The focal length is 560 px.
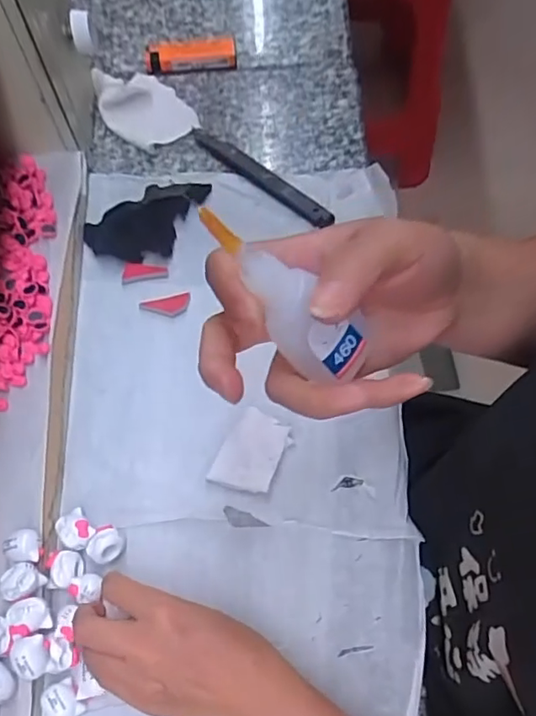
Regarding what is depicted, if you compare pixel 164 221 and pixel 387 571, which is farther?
pixel 164 221

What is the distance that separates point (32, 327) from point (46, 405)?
2.33 inches

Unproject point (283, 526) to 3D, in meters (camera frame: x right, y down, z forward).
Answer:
(0.010, 0.118, 0.358)

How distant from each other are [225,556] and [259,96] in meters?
0.407

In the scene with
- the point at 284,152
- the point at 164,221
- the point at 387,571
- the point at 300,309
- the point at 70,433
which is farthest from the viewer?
the point at 284,152

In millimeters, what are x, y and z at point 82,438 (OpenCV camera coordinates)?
(-134, 64, 395)

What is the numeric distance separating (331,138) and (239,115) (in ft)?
0.274

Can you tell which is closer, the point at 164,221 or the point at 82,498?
the point at 82,498

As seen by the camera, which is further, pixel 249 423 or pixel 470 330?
pixel 249 423

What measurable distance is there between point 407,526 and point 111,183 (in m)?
0.368

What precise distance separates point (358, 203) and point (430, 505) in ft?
0.852

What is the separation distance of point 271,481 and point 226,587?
7.8 cm

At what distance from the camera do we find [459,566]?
0.996ft

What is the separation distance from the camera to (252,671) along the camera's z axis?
0.267 meters

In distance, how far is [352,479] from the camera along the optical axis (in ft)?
1.237

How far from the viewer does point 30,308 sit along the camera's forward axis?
0.424 meters

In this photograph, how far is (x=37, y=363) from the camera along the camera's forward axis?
0.409m

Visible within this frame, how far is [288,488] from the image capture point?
37.2 centimetres

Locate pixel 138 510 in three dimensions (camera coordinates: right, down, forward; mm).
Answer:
(-91, 109, 367)

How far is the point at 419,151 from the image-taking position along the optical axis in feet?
4.838

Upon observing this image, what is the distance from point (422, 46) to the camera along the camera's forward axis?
1.379 metres

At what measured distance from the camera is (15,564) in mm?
323

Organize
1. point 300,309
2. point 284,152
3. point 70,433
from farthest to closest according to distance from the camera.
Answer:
1. point 284,152
2. point 70,433
3. point 300,309
